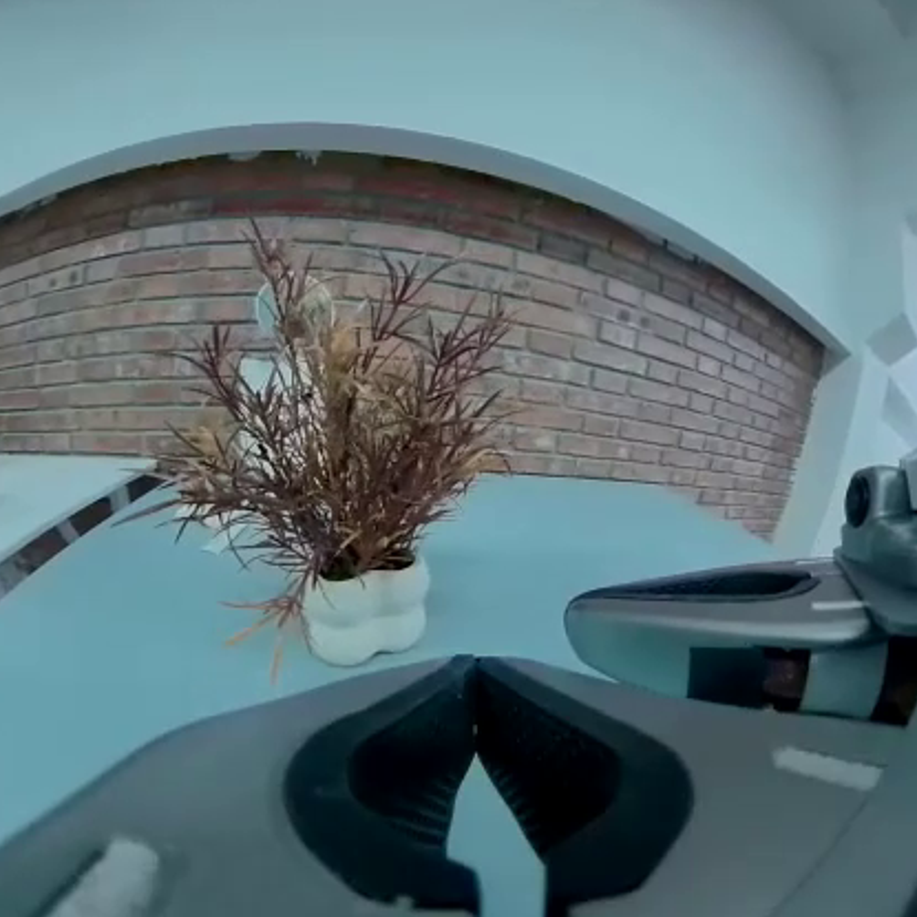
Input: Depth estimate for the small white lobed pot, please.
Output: 21.3 cm
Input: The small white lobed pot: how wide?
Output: 9.0 cm
